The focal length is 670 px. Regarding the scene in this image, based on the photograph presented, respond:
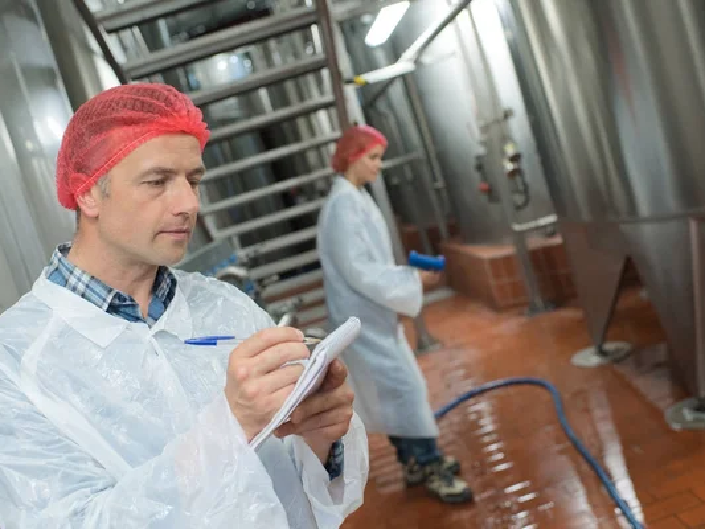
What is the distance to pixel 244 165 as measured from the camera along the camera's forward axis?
150 inches

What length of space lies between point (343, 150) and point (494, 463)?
1507 millimetres

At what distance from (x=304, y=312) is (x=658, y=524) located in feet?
8.22

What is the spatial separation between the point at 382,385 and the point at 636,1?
5.72 ft

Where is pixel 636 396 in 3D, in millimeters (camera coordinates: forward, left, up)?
(3106, -1308, -605)

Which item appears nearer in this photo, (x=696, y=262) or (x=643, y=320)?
(x=696, y=262)

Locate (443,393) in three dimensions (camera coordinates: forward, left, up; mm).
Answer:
(3901, -528, -746)

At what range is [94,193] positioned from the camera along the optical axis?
1106mm

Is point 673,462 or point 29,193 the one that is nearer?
point 29,193

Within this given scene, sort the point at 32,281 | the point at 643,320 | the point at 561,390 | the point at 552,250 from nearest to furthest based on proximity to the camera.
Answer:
the point at 32,281 < the point at 561,390 < the point at 643,320 < the point at 552,250

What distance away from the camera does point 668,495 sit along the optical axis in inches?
90.6

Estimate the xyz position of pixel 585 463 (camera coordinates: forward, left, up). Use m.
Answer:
(2.66, -0.92, -0.78)

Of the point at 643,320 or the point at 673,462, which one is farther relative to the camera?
the point at 643,320

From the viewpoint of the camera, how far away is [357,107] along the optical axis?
164 inches

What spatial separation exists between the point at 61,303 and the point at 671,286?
231 centimetres

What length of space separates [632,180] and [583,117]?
14.2 inches

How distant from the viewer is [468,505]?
2649 millimetres

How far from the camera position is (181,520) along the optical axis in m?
0.90

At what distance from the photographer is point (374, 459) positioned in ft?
11.1

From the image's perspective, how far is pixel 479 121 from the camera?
5142 millimetres

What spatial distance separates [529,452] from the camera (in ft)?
9.47

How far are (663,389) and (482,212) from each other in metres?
2.96

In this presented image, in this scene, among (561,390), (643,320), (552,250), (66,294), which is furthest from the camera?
(552,250)
